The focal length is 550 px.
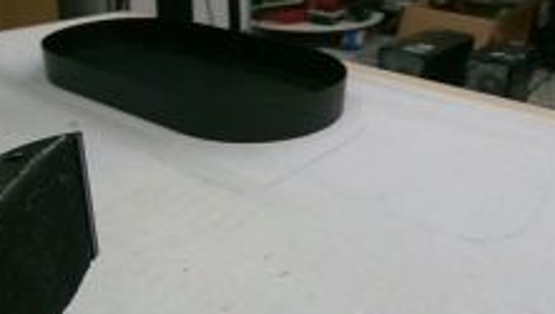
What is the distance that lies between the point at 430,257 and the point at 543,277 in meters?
0.05

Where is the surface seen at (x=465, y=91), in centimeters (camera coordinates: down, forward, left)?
(-6.4, 52.4, -18.4)

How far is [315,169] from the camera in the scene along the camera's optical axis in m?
0.34

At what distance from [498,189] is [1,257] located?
299 millimetres

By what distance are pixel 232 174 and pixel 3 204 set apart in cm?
26.3

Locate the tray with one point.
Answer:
(194,86)

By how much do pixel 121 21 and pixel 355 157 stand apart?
338 millimetres

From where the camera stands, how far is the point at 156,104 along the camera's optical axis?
0.39m

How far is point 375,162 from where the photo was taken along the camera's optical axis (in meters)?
0.35

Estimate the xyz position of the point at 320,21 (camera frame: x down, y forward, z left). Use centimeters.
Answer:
(-76.4, 303.6, -24.3)

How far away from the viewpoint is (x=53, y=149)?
0.277 feet

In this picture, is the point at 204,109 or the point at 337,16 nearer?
the point at 204,109

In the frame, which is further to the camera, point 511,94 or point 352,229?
point 511,94

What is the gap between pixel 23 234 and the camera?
0.07 meters

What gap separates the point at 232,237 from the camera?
10.78 inches

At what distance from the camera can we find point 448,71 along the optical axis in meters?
1.80

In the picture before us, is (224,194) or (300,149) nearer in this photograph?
(224,194)

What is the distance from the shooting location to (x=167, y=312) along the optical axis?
0.744 feet
